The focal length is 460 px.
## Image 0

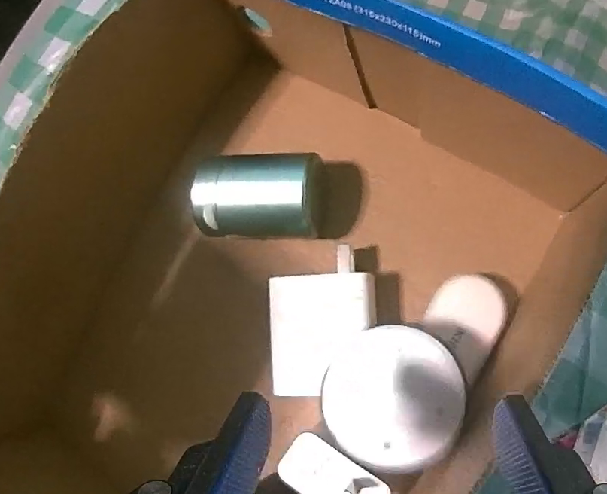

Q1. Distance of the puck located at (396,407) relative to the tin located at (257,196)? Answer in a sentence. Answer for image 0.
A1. From the tin located at (257,196) to the puck located at (396,407) it is 0.114 meters.

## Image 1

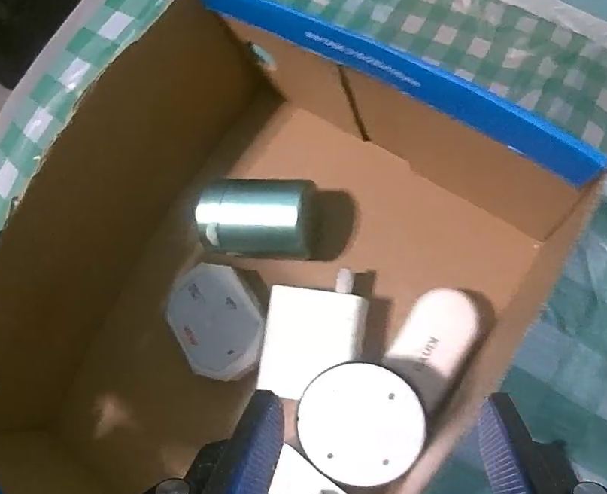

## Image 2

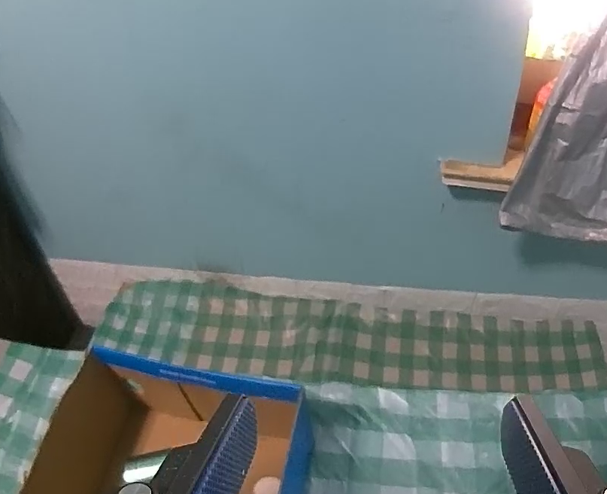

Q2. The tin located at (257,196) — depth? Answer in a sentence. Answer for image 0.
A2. The estimated depth of the tin located at (257,196) from the camera is 0.219 meters.

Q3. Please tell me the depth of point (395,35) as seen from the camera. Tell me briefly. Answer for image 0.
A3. The distance between the lens and point (395,35) is 0.161 meters.

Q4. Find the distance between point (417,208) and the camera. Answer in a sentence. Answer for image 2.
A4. The estimated depth of point (417,208) from the camera is 0.818 meters.

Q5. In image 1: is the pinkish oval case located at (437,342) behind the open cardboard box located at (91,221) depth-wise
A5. no

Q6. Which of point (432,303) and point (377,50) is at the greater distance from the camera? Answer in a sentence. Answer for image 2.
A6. Checking point (432,303) against point (377,50), the farther from the camera turns out to be point (432,303).

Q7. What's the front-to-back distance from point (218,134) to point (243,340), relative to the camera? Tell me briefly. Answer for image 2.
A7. The range offset of point (243,340) beyond point (218,134) is 0.176 meters.

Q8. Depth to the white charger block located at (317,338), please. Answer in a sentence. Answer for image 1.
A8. The camera's distance to the white charger block located at (317,338) comes out to 0.230 meters.

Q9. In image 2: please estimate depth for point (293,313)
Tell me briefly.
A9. The depth of point (293,313) is 0.982 meters.

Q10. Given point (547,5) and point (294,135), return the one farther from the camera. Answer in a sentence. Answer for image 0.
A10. Seen from the camera, of point (547,5) and point (294,135) the further one is point (547,5).

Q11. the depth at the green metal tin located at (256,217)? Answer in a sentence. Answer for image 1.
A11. From the lens, the green metal tin located at (256,217) is about 0.242 meters away.

